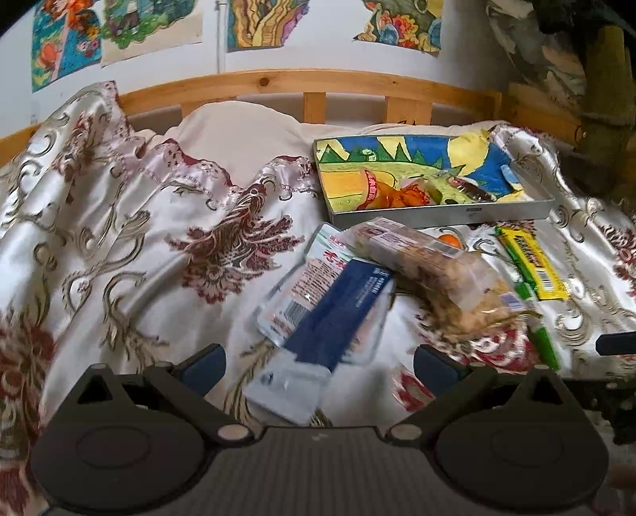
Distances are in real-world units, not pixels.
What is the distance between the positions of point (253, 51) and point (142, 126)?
295 millimetres

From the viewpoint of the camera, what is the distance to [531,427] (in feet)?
0.164

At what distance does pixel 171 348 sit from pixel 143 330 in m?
0.026

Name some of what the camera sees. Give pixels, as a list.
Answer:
- clear flat packet (318, 273)

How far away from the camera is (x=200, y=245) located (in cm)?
24.0

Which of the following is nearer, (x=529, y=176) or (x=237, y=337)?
(x=237, y=337)

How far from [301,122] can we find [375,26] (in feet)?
1.053

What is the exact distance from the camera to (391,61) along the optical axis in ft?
1.858

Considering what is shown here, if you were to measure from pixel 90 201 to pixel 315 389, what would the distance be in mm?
376

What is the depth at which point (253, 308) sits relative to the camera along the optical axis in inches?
9.41

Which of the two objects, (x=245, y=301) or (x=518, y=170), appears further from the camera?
(x=518, y=170)

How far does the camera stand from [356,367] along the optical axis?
0.619 ft

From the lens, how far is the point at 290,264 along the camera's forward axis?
288mm

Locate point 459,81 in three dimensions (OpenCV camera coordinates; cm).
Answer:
(38.0, -53.2, 61.1)

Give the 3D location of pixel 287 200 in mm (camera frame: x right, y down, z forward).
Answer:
(-45, -104, 396)

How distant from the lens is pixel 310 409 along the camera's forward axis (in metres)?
0.162

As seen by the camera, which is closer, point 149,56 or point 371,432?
point 371,432

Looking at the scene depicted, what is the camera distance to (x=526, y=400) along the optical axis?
0.200ft
